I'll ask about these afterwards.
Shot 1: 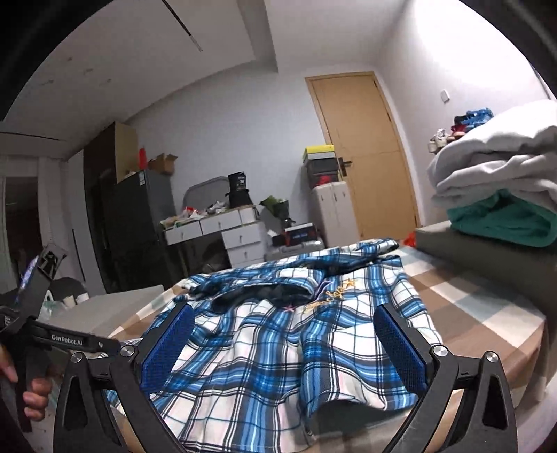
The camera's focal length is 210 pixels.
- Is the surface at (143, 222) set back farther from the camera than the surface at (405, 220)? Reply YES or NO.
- NO
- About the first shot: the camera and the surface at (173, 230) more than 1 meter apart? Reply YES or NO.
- YES
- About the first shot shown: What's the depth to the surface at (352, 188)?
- 1.96 meters
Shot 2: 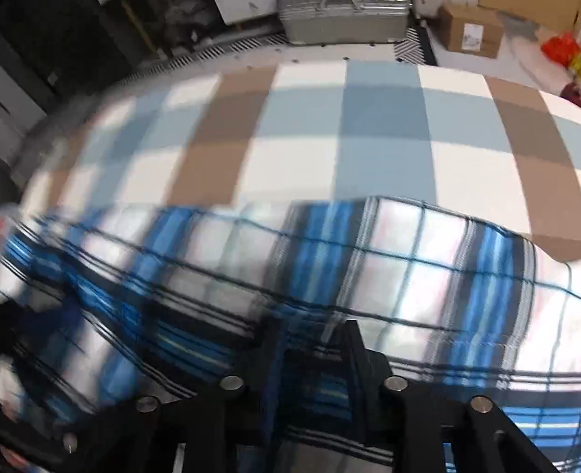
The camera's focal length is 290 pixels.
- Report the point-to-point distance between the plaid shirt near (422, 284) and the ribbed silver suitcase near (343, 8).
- 0.91 meters
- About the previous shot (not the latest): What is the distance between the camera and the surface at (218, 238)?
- 1.88 meters
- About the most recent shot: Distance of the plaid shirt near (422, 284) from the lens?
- 0.11 meters
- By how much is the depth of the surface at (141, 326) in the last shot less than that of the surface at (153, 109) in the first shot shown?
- 1.81 meters
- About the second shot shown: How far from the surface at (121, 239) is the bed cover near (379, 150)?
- 0.17 meters
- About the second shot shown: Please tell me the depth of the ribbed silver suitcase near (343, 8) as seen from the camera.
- 0.66 meters
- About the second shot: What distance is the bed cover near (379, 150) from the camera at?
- 0.14 meters
